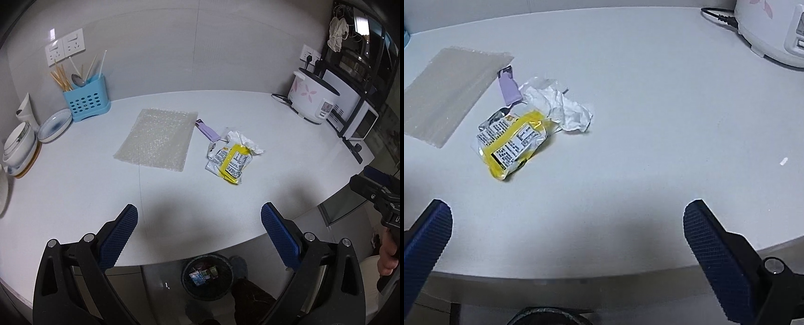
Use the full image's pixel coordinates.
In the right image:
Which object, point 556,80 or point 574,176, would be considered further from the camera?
point 556,80

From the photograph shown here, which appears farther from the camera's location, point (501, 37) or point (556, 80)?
point (501, 37)

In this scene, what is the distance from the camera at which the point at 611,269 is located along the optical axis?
28.6cm

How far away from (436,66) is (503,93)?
0.191 meters

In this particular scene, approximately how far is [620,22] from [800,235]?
50.5cm

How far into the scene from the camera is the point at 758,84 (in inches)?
17.62

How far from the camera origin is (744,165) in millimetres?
356

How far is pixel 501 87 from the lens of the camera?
0.430 meters

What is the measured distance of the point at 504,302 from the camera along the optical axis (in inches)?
26.37

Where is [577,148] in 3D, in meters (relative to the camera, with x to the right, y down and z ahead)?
(-0.033, -0.018, 0.371)

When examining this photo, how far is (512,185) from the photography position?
33.8 cm

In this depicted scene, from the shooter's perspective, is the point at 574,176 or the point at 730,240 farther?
the point at 574,176

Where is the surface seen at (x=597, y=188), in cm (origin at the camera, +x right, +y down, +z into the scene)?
(-0.7, 3.1, 33.9)

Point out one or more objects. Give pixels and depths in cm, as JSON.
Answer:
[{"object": "rice cooker", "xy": [786, 16], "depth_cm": 38.4}]

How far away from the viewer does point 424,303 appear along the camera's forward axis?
2.339 ft

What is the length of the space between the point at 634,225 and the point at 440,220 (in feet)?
0.803

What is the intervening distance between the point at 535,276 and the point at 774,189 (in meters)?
0.309

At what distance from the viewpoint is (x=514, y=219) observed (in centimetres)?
31.5
